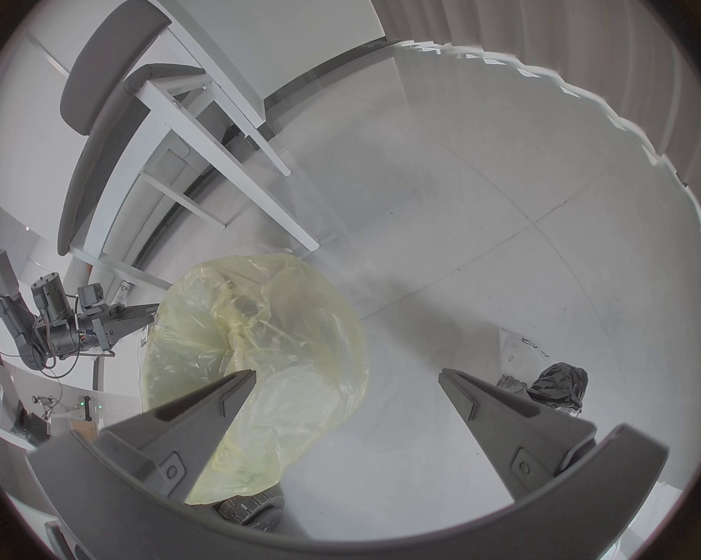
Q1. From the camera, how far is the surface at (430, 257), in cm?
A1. 33.9 centimetres or so.

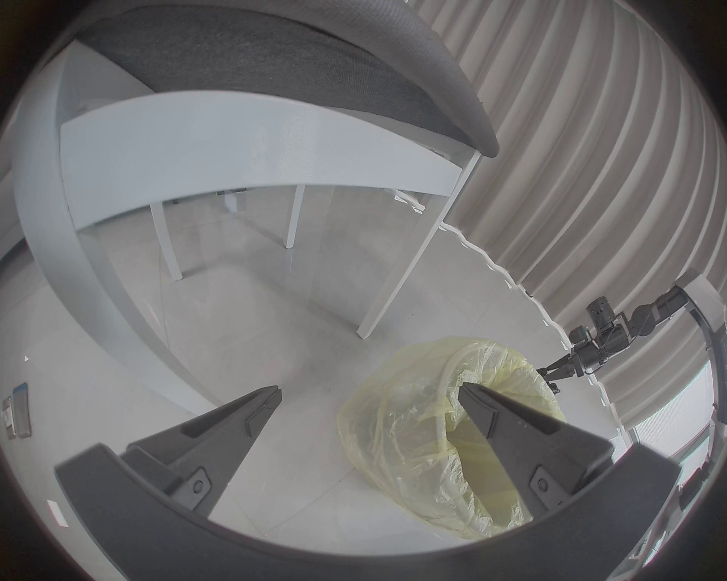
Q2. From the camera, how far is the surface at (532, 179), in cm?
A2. 85.1 centimetres or so.

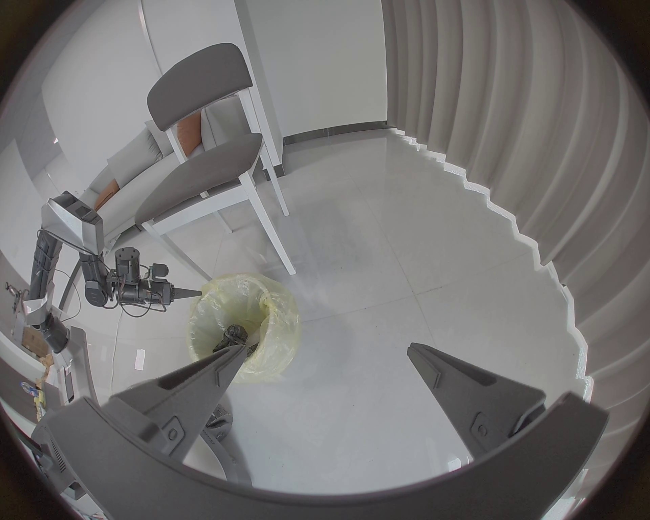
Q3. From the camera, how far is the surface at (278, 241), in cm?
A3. 52.5 centimetres or so.

